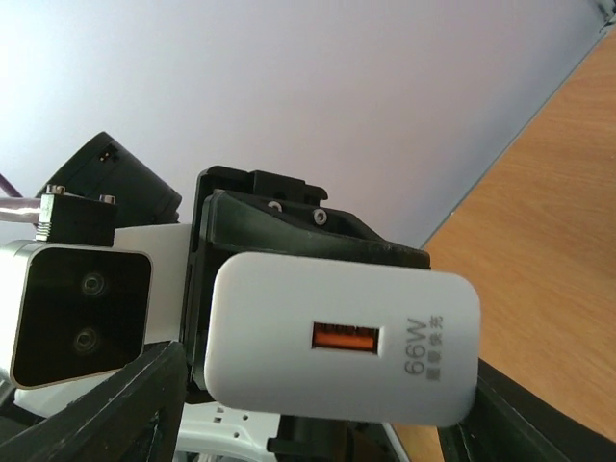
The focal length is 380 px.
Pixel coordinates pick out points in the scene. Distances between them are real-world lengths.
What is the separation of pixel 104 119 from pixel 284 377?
58.3 centimetres

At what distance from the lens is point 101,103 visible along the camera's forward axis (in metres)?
0.533

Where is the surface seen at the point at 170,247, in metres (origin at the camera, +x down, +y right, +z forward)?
(0.009, -0.058, 0.164)

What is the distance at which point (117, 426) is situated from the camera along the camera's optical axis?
63 mm

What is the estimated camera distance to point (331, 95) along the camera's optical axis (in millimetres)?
597

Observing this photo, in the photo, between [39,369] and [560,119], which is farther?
[560,119]

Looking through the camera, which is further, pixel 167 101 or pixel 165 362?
pixel 167 101

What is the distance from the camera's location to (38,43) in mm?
496

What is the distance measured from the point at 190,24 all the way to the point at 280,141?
0.678ft

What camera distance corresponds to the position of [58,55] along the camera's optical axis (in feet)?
1.653

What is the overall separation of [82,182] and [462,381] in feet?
0.635

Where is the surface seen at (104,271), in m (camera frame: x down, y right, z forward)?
(0.014, -0.066, 0.124)

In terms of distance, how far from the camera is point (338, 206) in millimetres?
657

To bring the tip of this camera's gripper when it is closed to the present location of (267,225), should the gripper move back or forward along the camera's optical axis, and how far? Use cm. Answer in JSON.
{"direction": "forward", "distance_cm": 2.9}

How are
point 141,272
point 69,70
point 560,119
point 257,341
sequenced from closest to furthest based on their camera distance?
point 257,341, point 141,272, point 69,70, point 560,119

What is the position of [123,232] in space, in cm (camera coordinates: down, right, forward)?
(0.2, -7.1, 14.6)

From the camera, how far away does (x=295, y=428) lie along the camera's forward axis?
0.375 metres

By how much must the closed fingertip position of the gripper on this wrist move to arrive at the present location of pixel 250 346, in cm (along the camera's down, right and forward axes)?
(-1.3, -1.0, -2.8)

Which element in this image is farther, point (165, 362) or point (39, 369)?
point (39, 369)

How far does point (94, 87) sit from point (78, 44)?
0.055 m

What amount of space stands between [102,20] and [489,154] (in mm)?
649

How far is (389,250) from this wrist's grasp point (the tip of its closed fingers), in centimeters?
3.6

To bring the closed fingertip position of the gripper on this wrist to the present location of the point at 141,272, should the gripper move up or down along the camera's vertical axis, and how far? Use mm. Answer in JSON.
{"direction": "up", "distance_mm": 18}

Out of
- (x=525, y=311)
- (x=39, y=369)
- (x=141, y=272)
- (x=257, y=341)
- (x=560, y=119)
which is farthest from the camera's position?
(x=560, y=119)

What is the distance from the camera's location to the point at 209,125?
0.573m

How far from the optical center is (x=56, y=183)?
7.29 inches

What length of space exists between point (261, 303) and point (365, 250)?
4.3 centimetres
